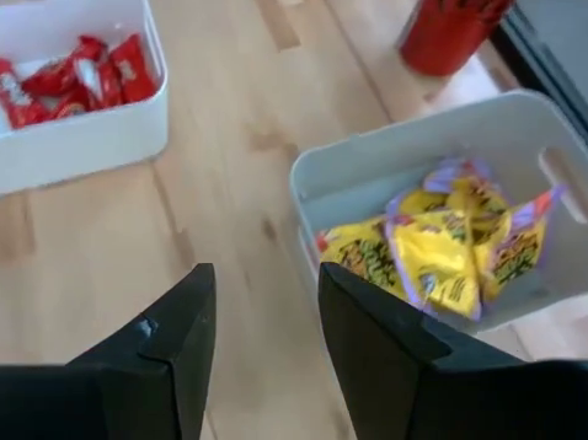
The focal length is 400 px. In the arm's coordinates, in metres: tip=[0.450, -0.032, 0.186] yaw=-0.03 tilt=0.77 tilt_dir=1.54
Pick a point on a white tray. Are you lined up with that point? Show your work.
White tray: pixel (9, 153)
Going straight down, the gripper lands at: (256, 349)
Gap right in the image ≈ -0.158 m
Gap up in the image ≈ 0.112 m
Image right, in the arm's axes = (cos(yaw), sin(yaw)) = (cos(-0.03), sin(-0.03)) = (1.000, -0.030)
Image up, in the arm's axes = (-sin(yaw), cos(yaw)) = (0.030, 1.000)
Move = gap right × image right + gap up × image up = -0.158 × (1.000, -0.030) + 0.112 × (0.030, 1.000) = (-0.155, 0.117) m
New position = tip + move = (0.450, -0.032) + (-0.155, 0.117) = (0.295, 0.085) m
Length of the move = √((-0.155)² + 0.117²) = 0.194 m
Lined up (within 0.02 m)? 0.194 ≥ 0.02, so no
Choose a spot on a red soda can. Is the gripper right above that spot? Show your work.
Red soda can: pixel (452, 27)
Going straight down, the gripper lands at: (256, 349)
Gap right in the image ≈ 0.158 m
Gap up in the image ≈ 0.236 m
Image right, in the arm's axes = (cos(yaw), sin(yaw)) = (cos(-0.03), sin(-0.03)) = (1.000, -0.030)
Image up, in the arm's axes = (-sin(yaw), cos(yaw)) = (0.030, 1.000)
Move = gap right × image right + gap up × image up = 0.158 × (1.000, -0.030) + 0.236 × (0.030, 1.000) = (0.165, 0.231) m
New position = tip + move = (0.450, -0.032) + (0.165, 0.231) = (0.615, 0.199) m
Length of the move = √(0.165² + 0.231²) = 0.284 m
Lined up (within 0.02 m)? 0.284 ≥ 0.02, so no
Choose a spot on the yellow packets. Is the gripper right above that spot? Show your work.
Yellow packets: pixel (438, 248)
Going straight down, the gripper lands at: (256, 349)
Gap right in the image ≈ 0.116 m
Gap up in the image ≈ 0.057 m
Image right, in the arm's axes = (cos(yaw), sin(yaw)) = (cos(-0.03), sin(-0.03)) = (1.000, -0.030)
Image up, in the arm's axes = (-sin(yaw), cos(yaw)) = (0.030, 1.000)
Move = gap right × image right + gap up × image up = 0.116 × (1.000, -0.030) + 0.057 × (0.030, 1.000) = (0.118, 0.054) m
New position = tip + move = (0.450, -0.032) + (0.118, 0.054) = (0.568, 0.022) m
Length of the move = √(0.118² + 0.054²) = 0.130 m
Lined up (within 0.02 m)? 0.130 ≥ 0.02, so no
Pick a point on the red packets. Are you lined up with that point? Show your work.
Red packets: pixel (64, 78)
Going straight down, the gripper lands at: (256, 349)
Gap right in the image ≈ -0.155 m
Gap up in the image ≈ 0.209 m
Image right, in the arm's axes = (cos(yaw), sin(yaw)) = (cos(-0.03), sin(-0.03)) = (1.000, -0.030)
Image up, in the arm's axes = (-sin(yaw), cos(yaw)) = (0.030, 1.000)
Move = gap right × image right + gap up × image up = -0.155 × (1.000, -0.030) + 0.209 × (0.030, 1.000) = (-0.149, 0.214) m
New position = tip + move = (0.450, -0.032) + (-0.149, 0.214) = (0.301, 0.182) m
Length of the move = √((-0.149)² + 0.214²) = 0.261 m
Lined up (within 0.02 m)? 0.261 ≥ 0.02, so no
